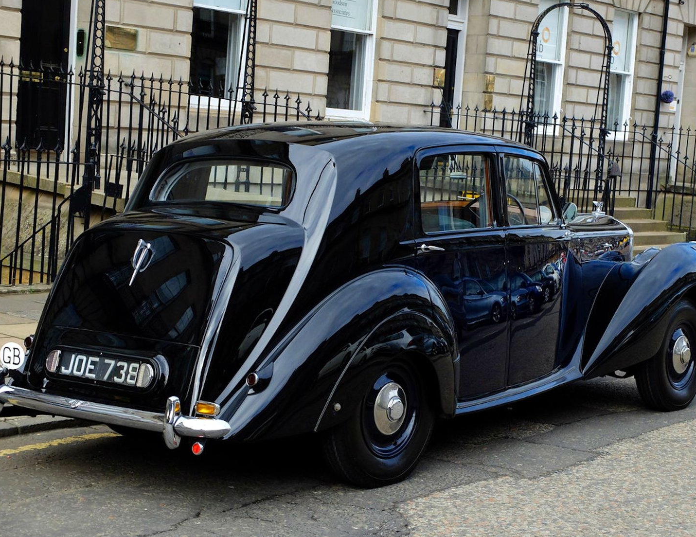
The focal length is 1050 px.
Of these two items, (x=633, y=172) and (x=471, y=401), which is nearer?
(x=471, y=401)

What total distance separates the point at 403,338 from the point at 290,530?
1.10 meters

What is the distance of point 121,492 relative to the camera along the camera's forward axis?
503 centimetres

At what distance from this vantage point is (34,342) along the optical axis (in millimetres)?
5300

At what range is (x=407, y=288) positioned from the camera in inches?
208

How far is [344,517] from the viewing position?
15.7ft

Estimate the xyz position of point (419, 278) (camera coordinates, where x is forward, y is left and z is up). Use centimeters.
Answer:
(543, -37, -5)

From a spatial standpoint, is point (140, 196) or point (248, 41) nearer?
point (140, 196)

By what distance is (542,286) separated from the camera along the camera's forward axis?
20.7 ft

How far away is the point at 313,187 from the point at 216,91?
35.2 ft

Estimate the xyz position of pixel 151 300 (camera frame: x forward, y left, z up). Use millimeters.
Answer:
(4974, 933, -151)

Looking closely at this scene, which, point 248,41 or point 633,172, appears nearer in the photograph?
point 248,41

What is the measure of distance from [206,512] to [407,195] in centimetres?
196

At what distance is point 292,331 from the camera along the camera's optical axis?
4.87m

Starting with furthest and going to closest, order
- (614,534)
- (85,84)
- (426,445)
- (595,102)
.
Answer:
(595,102)
(85,84)
(426,445)
(614,534)

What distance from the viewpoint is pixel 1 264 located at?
1041 centimetres

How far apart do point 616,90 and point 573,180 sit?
3952mm

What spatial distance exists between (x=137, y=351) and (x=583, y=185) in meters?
13.4

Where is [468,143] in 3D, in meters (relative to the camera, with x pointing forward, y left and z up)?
(6.07, -0.70, 0.73)

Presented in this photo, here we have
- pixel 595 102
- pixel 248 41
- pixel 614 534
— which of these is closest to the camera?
pixel 614 534

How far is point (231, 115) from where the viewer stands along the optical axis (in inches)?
603

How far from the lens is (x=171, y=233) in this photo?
5.08 m

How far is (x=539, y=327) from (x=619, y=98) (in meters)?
18.5
